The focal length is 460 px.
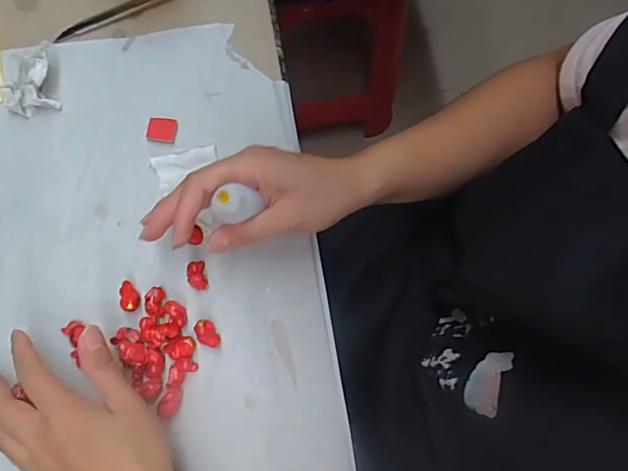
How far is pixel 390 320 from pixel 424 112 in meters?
0.946

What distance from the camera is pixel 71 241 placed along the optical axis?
325 mm

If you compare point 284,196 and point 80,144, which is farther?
point 80,144

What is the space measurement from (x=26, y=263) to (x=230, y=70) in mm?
219

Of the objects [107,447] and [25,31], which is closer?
[107,447]

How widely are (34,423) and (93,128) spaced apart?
0.731 ft

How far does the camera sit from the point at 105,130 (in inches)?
13.76

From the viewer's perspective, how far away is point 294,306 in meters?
0.319

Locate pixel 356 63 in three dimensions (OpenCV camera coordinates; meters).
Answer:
(0.090, -0.384, 1.059)

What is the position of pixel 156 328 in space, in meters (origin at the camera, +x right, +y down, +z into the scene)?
(-0.107, 0.063, 0.299)

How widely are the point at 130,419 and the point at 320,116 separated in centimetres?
80.4

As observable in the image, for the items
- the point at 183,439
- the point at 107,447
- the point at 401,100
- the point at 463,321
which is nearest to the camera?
the point at 107,447

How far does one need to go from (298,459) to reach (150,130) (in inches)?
10.27

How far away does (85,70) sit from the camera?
35.9 centimetres

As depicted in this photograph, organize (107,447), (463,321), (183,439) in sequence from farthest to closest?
(463,321), (183,439), (107,447)

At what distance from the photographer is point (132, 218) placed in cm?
33.1

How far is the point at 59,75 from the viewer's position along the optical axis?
35.7 centimetres

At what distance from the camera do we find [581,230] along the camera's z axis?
261mm

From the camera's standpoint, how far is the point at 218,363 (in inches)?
12.26

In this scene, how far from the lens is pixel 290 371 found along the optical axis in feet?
1.025

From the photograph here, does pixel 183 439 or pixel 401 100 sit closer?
pixel 183 439

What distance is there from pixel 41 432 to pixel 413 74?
1101 millimetres

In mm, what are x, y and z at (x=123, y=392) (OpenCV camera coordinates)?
(-111, 92, 253)
